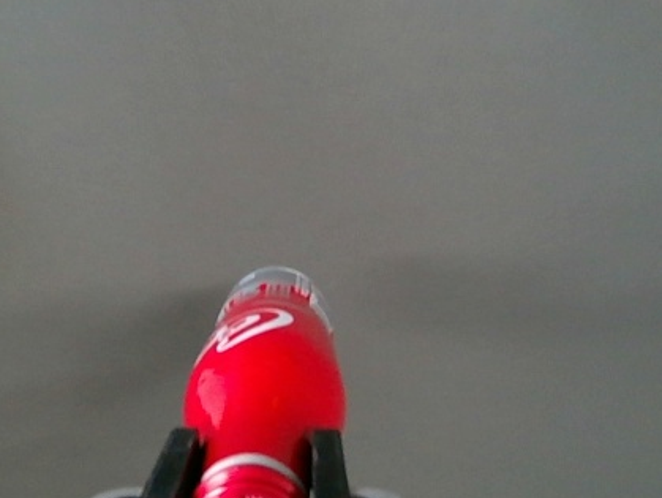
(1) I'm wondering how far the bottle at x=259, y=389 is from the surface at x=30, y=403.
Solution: approx. 32.1 cm
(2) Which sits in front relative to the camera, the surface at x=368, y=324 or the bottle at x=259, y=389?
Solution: the bottle at x=259, y=389
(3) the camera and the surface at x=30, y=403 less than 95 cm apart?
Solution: yes
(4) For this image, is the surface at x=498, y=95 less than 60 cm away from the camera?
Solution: yes
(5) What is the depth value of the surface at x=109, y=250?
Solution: approx. 39.1 cm
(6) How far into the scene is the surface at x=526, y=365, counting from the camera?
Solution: approx. 44.4 cm
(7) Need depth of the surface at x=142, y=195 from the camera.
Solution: approx. 38.6 cm
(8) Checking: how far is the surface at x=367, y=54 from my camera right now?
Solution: approx. 38.6 cm
